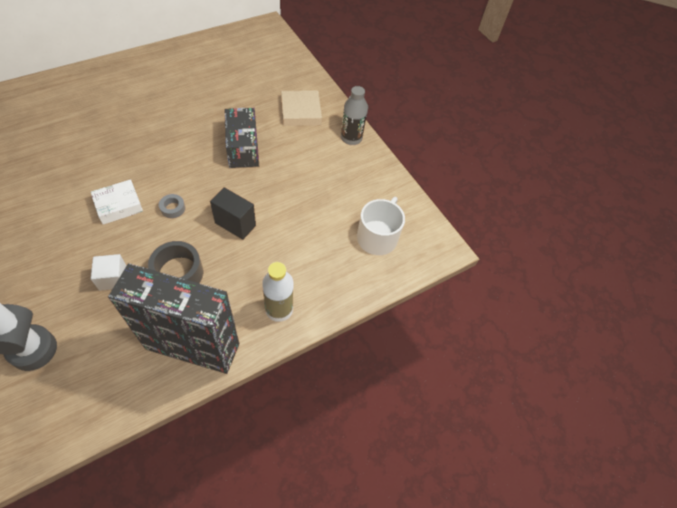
Determine whether pixel (x=486, y=467) is positioned at a distance of less than 0.87 m from the camera. Return JSON. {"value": false}
Determine whether pixel (x=40, y=350) is positioned at a distance of less than 0.6 m from the camera. Return JSON. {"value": false}
Determine whether the bottle @ (x=354, y=117) is positioned at a distance of less than 2 m from the camera. Return JSON. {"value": true}
Determine whether pixel (x=312, y=111) is positioned at a distance of less than 2 m from the camera. Return JSON. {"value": true}
Determine whether pixel (x=257, y=501) is positioned at a distance of less than 3 m from the camera. Return JSON. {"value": true}
